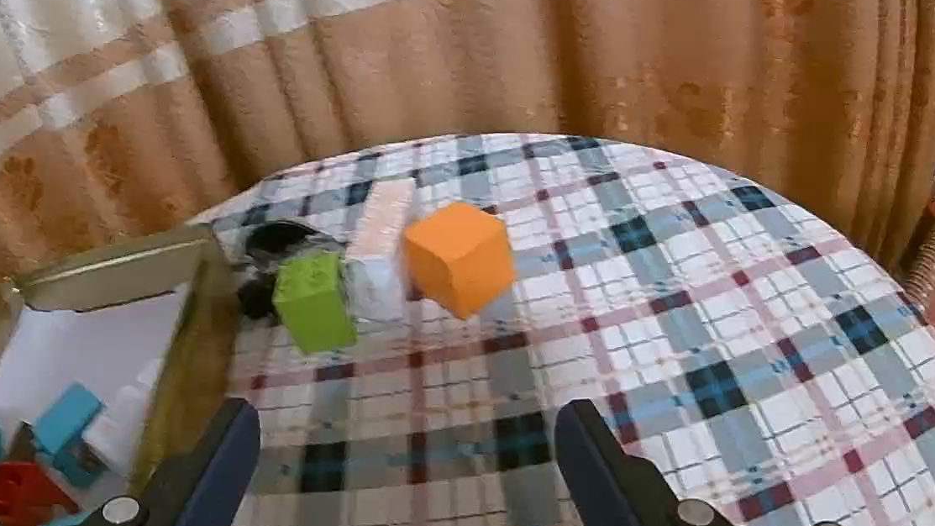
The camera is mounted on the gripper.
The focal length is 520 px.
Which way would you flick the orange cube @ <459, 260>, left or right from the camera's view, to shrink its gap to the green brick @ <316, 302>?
left
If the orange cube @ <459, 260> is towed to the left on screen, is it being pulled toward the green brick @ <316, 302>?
yes
